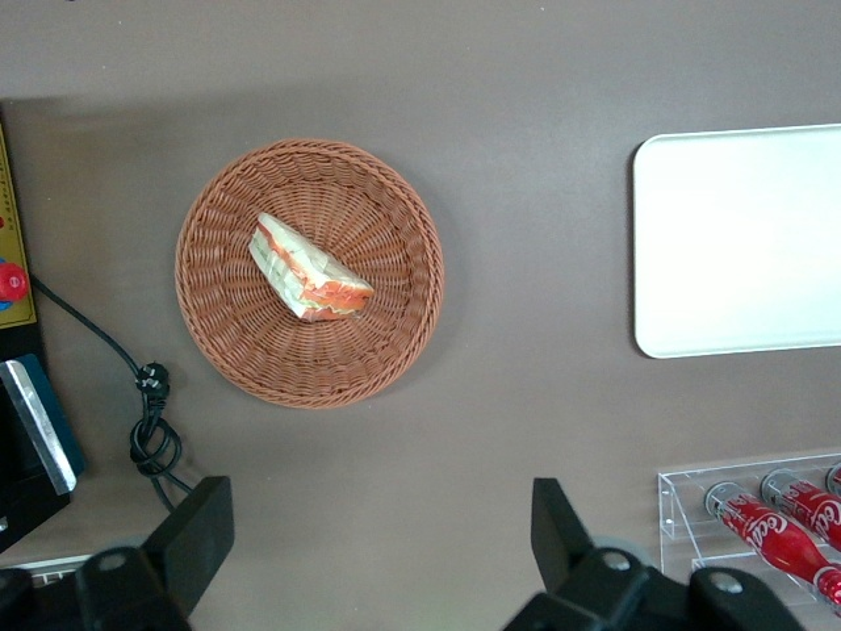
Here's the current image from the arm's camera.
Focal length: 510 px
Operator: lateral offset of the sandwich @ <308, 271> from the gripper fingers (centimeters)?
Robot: Roughly 9.7cm to the left for the sandwich @ <308, 271>.
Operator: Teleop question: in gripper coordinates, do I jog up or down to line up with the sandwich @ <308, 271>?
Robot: In the gripper's own frame, the vertical direction toward the sandwich @ <308, 271> is up.
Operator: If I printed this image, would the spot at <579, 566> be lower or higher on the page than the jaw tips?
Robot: The spot at <579, 566> is lower in the image.
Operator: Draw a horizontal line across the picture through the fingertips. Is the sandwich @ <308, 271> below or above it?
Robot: In the picture, the sandwich @ <308, 271> is above the fingertips.
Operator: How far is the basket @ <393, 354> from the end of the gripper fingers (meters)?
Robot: Close to 0.418m.
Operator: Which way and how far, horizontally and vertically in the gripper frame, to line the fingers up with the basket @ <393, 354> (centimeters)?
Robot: The in-plane displacement from the gripper axis to the basket @ <393, 354> amounts to 2.0cm to the left and 5.3cm down.
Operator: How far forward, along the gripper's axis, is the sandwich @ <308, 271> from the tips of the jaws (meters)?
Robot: 0.339m from the fingertips.
